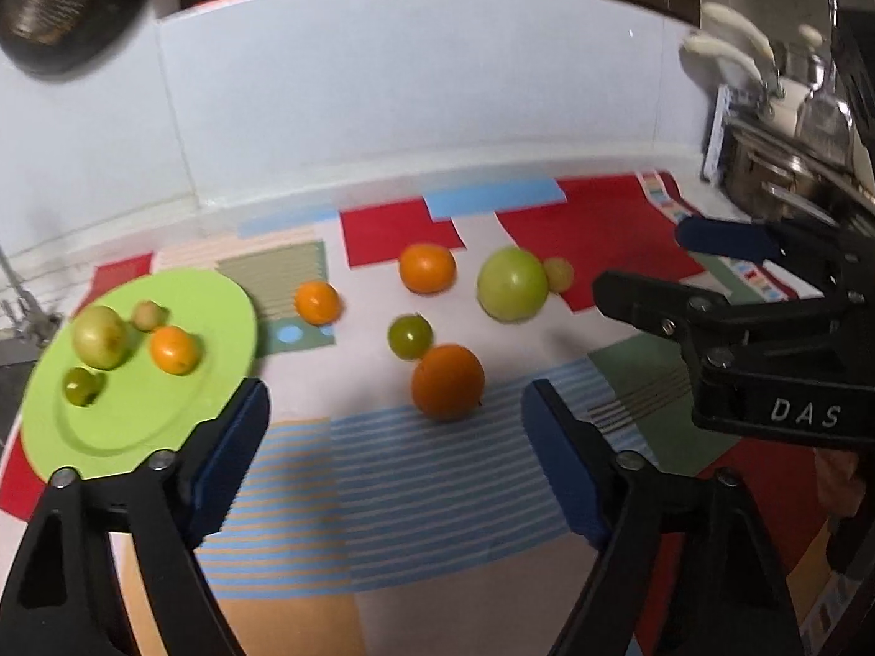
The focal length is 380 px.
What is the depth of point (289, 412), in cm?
21.1
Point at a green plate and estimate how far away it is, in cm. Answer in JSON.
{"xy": [145, 410], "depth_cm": 20.6}
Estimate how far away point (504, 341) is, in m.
0.244
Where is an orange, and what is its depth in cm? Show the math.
Position in the image: (449, 379)
Edges: (447, 344), (447, 420)
Apparent span = 420 - 344 = 76 px
Actual span ≈ 4.0 cm
Depth = focal length * actual span / apparent span = 380 * 4.0 / 76 = 20.0 cm
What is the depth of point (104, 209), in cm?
33.4
